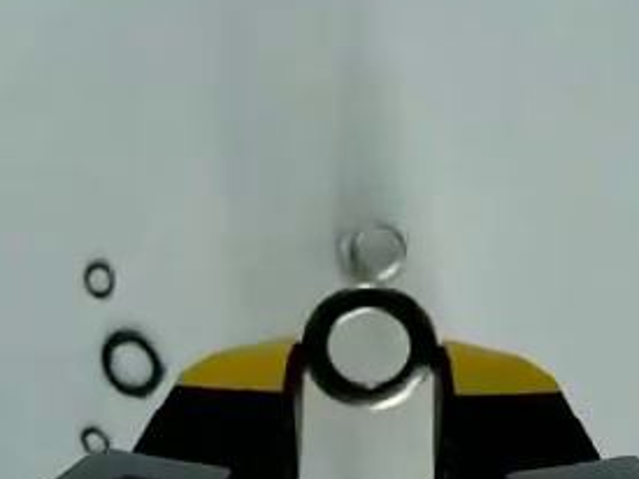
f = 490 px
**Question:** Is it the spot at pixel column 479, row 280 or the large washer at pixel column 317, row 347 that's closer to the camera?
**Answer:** the large washer at pixel column 317, row 347

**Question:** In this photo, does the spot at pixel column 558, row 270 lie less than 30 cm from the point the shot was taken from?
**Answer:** yes

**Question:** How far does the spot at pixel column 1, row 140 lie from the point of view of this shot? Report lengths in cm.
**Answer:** about 23.8 cm

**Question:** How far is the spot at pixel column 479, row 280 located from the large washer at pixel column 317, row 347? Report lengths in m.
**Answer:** about 0.120 m

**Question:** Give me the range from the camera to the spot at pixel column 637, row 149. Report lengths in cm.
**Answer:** about 22.3 cm

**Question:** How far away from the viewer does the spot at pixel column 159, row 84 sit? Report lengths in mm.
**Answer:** about 235 mm

